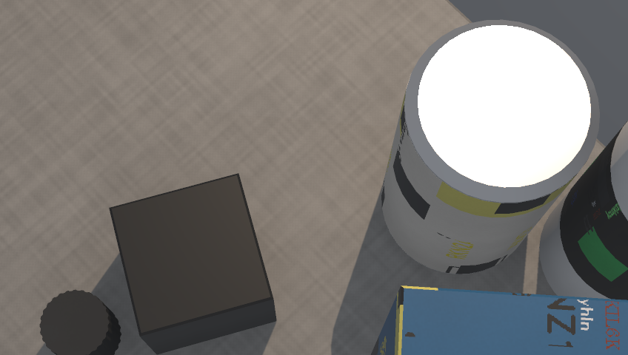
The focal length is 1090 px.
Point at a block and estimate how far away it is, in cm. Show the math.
Position in the image: (192, 264)
Opposite edges: (127, 282), (258, 247)
Apparent size = sqrt((258 - 127)**2 + (282 - 247)**2) = 136 px
Actual size ~ 5.2 cm
Depth = focal length * actual size / apparent size = 1090 * 5.2 / 136 = 41.7 cm
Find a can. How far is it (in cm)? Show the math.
Position in the image: (486, 143)
Opposite edges: (407, 85), (553, 203)
Apparent size = sqrt((553 - 407)**2 + (203 - 85)**2) = 188 px
Actual size ~ 6.6 cm
Depth = focal length * actual size / apparent size = 1090 * 6.6 / 188 = 38.3 cm
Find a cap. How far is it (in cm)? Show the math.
Position in the image: (79, 325)
Opposite edges: (41, 322), (118, 322)
Apparent size = 118 - 41 = 77 px
Actual size ~ 3.2 cm
Depth = focal length * actual size / apparent size = 1090 * 3.2 / 77 = 45.3 cm
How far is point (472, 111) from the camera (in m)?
0.363
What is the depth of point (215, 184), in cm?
42.7
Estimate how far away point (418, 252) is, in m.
0.454
